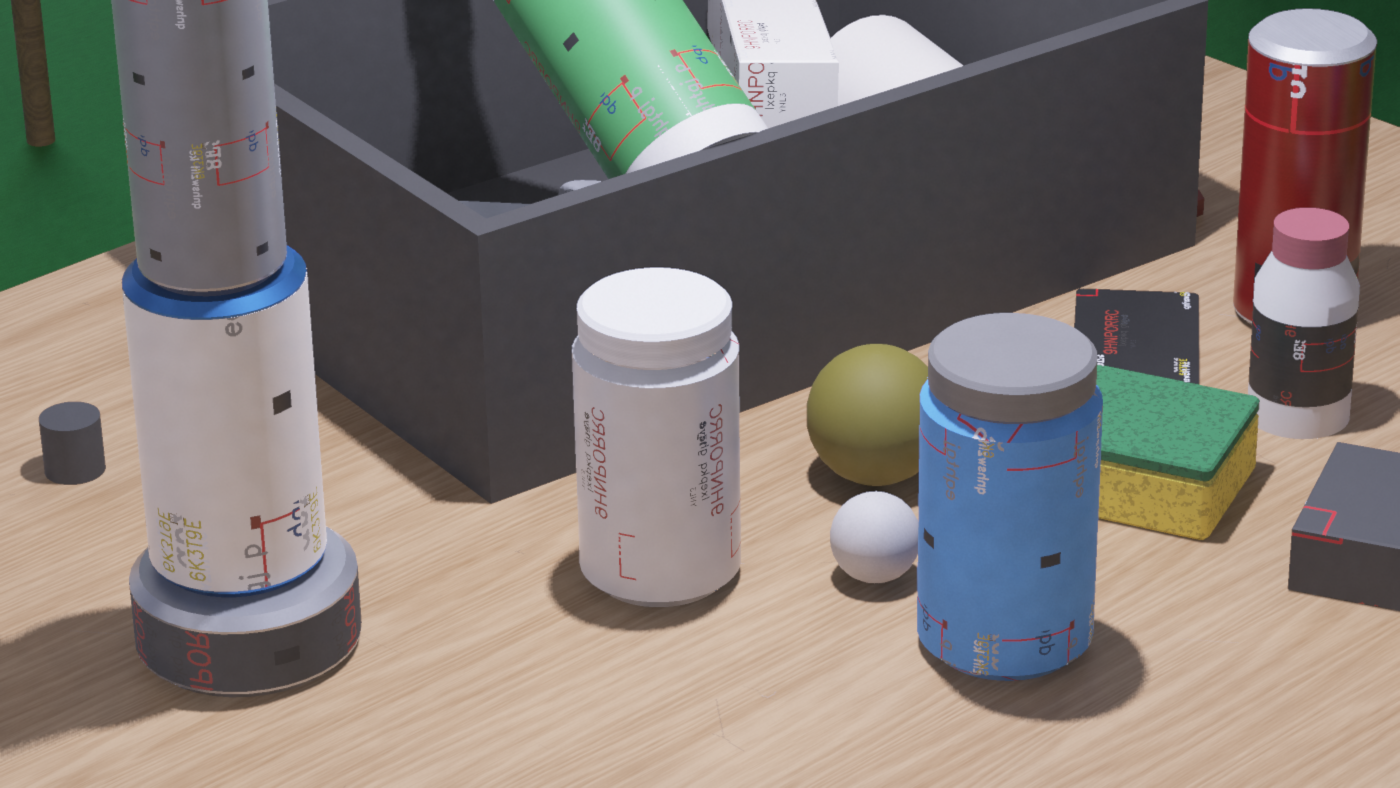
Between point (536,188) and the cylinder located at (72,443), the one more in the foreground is the cylinder located at (72,443).
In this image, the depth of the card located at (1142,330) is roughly 1.61 m.
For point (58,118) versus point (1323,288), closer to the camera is point (1323,288).
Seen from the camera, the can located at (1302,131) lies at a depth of 1.55 m.
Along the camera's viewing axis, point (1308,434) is 1.53 m out.
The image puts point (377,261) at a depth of 1.51 m.
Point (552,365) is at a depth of 1.48 m.
